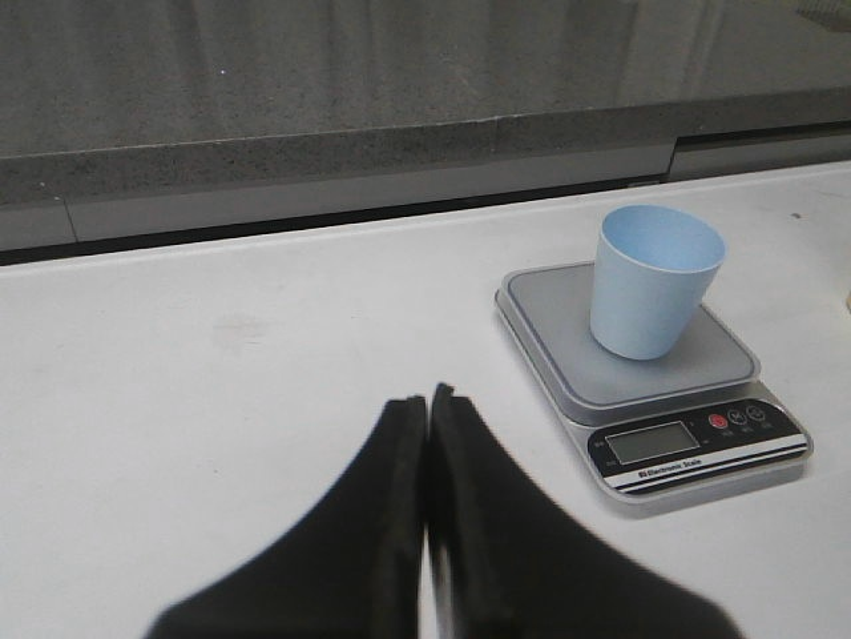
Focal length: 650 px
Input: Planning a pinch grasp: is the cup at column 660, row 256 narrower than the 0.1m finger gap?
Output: yes
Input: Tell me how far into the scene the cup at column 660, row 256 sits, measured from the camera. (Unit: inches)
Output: 17in
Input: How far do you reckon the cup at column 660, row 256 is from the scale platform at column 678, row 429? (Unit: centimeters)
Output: 11cm
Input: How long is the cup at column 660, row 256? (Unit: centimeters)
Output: 10cm
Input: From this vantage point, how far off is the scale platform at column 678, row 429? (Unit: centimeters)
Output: 41cm
